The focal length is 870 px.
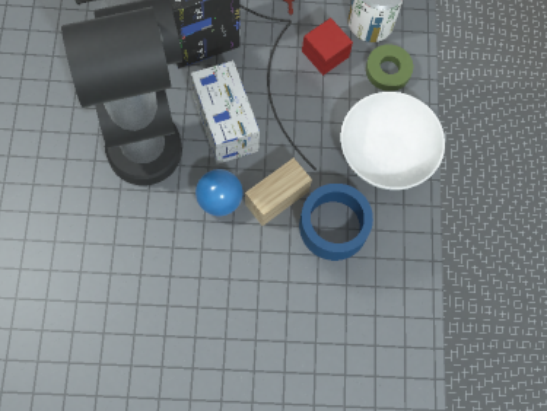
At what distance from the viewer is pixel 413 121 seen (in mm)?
1302

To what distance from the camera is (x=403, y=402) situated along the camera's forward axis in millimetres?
1199

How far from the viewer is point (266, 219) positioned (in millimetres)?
1245

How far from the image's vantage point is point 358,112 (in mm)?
1286

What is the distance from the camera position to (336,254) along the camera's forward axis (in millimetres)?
1220

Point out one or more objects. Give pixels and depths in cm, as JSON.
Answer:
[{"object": "can", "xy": [375, 3], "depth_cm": 125.9}]

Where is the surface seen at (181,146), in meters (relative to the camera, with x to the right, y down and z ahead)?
(-0.135, -0.087, 1.280)

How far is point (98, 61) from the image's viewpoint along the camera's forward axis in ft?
2.713

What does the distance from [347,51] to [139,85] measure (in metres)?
0.546

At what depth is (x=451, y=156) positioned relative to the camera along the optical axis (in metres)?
2.175

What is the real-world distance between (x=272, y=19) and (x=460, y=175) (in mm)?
950

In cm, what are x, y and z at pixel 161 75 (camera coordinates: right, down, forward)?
(-10.9, -12.7, 84.6)

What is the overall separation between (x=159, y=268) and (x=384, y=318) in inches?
12.74

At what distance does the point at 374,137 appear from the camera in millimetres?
1309
